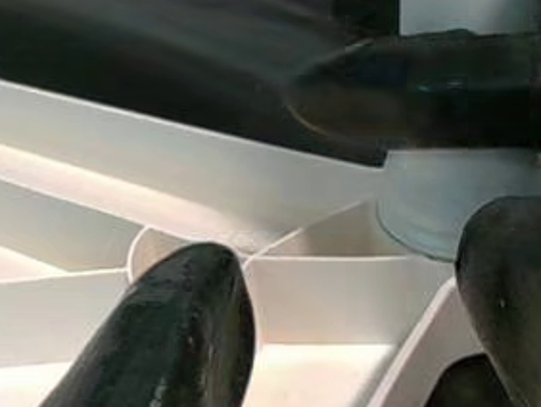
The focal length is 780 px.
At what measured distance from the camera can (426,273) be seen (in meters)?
0.199

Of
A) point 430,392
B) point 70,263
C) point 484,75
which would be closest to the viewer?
point 484,75

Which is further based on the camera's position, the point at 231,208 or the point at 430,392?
the point at 231,208

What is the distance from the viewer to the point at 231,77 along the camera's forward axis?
34.6 cm

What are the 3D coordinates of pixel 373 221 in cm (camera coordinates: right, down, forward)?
(3.0, 0.5, 23.1)

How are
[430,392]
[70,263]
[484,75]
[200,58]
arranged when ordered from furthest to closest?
1. [200,58]
2. [70,263]
3. [430,392]
4. [484,75]

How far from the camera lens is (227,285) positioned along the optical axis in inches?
3.57

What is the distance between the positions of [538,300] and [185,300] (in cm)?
3.6

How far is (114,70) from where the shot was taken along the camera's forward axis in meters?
0.363

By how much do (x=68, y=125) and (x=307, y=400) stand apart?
15.5 cm

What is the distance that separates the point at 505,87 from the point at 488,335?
0.074m

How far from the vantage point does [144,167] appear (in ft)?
0.953

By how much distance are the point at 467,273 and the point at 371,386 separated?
0.101m

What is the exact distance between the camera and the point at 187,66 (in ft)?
1.172

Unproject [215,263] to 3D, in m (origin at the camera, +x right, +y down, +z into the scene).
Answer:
(-0.006, 0.007, 0.091)

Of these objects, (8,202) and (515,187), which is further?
(8,202)

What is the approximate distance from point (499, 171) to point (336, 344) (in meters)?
0.062

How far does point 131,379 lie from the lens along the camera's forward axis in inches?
2.68

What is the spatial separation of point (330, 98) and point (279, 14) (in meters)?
0.230

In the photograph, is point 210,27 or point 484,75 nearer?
point 484,75

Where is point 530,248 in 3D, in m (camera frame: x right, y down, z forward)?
(0.028, 0.005, 0.085)

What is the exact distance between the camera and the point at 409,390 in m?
0.188

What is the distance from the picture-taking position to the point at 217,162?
0.267m
